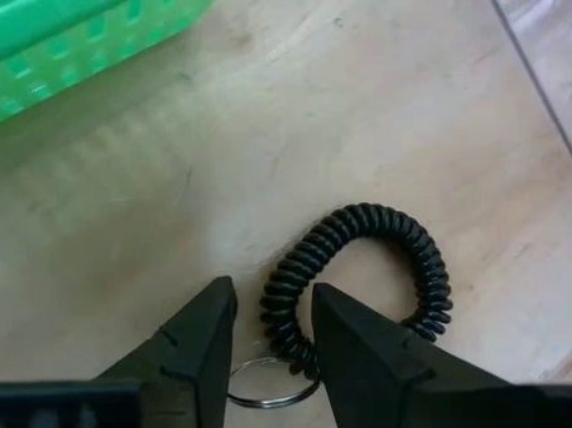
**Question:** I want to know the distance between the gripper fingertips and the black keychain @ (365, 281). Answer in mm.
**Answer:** ~26 millimeters.

